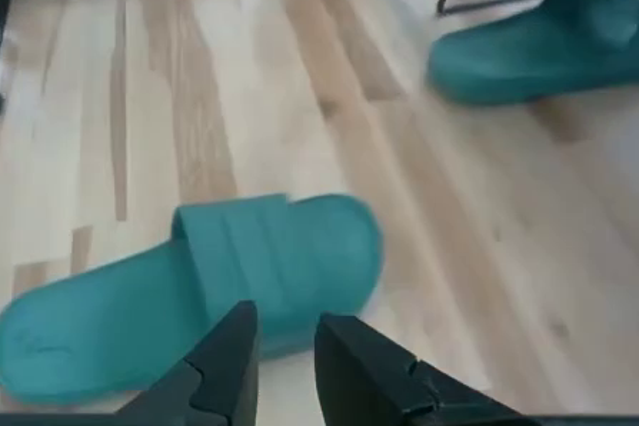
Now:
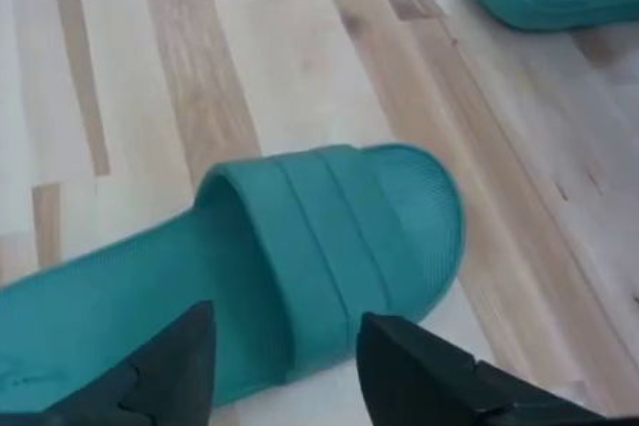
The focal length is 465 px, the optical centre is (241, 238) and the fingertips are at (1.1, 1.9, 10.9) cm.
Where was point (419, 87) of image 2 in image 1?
[375, 152]
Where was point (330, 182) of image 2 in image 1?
[256, 220]
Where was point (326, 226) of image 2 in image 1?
[246, 251]
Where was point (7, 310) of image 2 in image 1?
[37, 304]
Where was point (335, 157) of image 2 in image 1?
[265, 203]
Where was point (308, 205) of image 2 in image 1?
[234, 236]
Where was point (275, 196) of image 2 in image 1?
[211, 232]
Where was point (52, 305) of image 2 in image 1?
[67, 300]
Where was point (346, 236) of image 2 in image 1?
[260, 258]
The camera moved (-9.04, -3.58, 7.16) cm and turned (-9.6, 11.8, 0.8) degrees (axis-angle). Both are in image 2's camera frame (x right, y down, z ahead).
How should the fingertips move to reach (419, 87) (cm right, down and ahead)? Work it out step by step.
Same point in image 1: (375, 152)
Lens distortion: small
Without the rotation = (375, 152) rotated by (9.6, -11.8, -0.8) degrees = (278, 71)
Disparity in x = 278 - 419 = -141 px
Pixels from centre = 278 - 241 = 37 px
Depth = (focal length · move right - pixels from centre · move ahead) / disparity = (465 · (-9.04) - 37 · 7.16) / (-141) = (-4203.6 - 264.92) / (-141) = -4468.52 / (-141) = 31.7 cm
Right of the camera = (x - centre x) · depth / focal length = (419 - 241) · 31.7 / 465 = 12.1 cm
Down from the camera = (y - centre y) · depth / focal length = (87 - 238) · 31.7 / 465 = -10.3 cm
From the fingertips = (right, down, depth) - fingertips = (12.1, -10.3, 31.7) - (1.1, 1.9, 10.9) = (11.0, -12.2, 20.8) cm
Between the fingers? no
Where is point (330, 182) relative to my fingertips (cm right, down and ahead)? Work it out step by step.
Same point in image 1: (256, 220)
Lens distortion: small
Without the rotation = (256, 220) rotated by (9.6, -11.8, -0.8) degrees = (158, 140)
Disparity in x = 158 - 330 = -172 px
Pixels from centre = 158 - 241 = -83 px
Depth = (focal length · move right - pixels from centre · move ahead) / disparity = (465 · (-9.04) - (-83) · 7.16) / (-172) = (-4203.6 - (-594.28)) / (-172) = -3609.32 / (-172) = 21.0 cm
Right of the camera = (x - centre x) · depth / focal length = (330 - 241) · 21.0 / 465 = 4.0 cm
Down from the camera = (y - centre y) · depth / focal length = (182 - 238) · 21.0 / 465 = -2.5 cm
From the fingertips = (right, down, depth) - fingertips = (4.0, -2.5, 21.0) - (1.1, 1.9, 10.9) = (2.9, -4.4, 10.1) cm
Between the fingers? no
